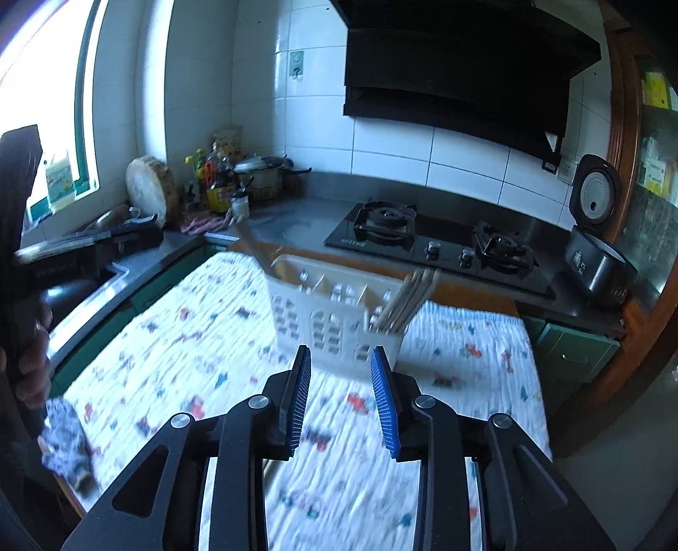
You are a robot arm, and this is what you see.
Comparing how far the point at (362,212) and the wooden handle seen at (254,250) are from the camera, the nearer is the wooden handle seen at (254,250).
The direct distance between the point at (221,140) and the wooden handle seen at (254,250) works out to 108.2 centimeters.
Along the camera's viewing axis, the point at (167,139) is 75.8 centimeters out.
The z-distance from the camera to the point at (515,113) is 62.2 centimeters.
